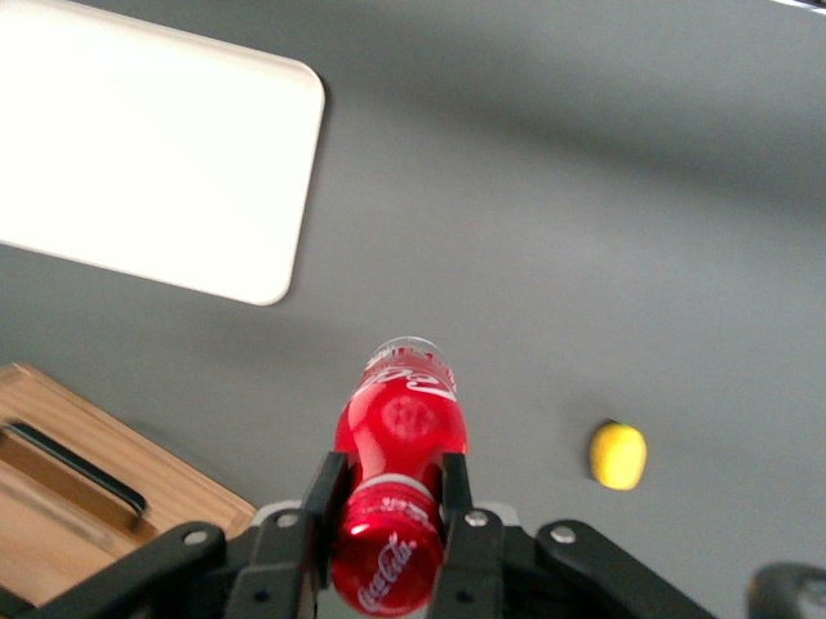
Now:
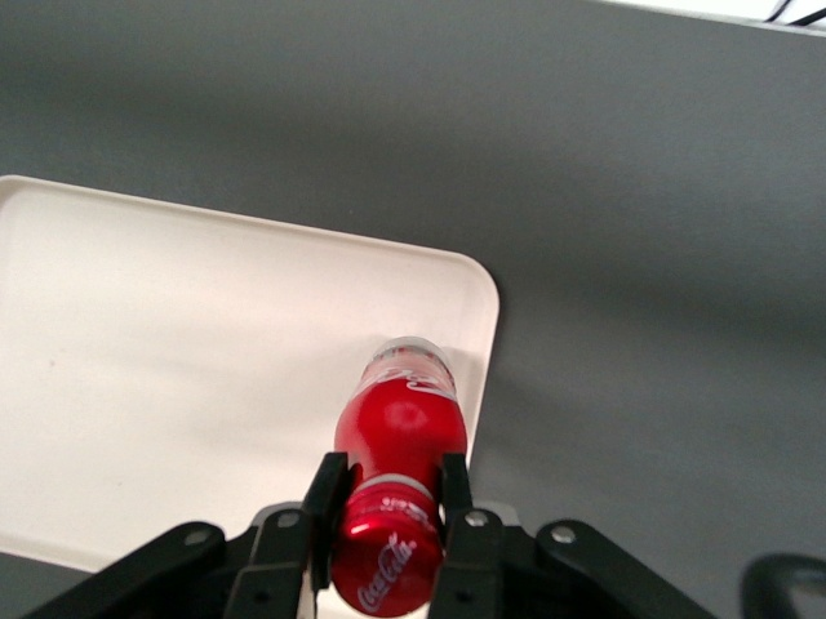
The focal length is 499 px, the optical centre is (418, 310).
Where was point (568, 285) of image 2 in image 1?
[369, 95]
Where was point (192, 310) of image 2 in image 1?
[129, 97]
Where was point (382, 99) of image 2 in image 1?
out of view
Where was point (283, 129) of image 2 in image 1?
out of view
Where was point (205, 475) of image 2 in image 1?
[140, 207]
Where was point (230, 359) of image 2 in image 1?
[155, 131]
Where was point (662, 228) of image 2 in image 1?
[430, 61]
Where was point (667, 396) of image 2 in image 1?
[427, 170]
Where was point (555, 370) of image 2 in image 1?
[359, 150]
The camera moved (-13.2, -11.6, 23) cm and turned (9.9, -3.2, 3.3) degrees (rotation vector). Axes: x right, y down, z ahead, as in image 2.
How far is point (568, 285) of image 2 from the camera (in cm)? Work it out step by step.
Match in image 1: (369, 95)
Lens distortion: small
With the camera's turn undone = (369, 95) rotated by (-9.9, 3.2, -3.3) degrees = (390, 194)
Parallax in x = 390 − 568 = -178 px
Pixels from centre = 390 − 418 = -28 px
Depth = (focal length × move right − pixels from centre × move ahead) ÷ parallax = (499 × (-13.2) − (-28) × 23) ÷ (-178) = (-6586.8 − (-644)) ÷ (-178) = -5942.8 ÷ (-178) = 33.4 cm
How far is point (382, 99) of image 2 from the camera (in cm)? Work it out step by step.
Match in image 1: out of view, so can't triangulate
Depth by eye ≈ 33.5 cm
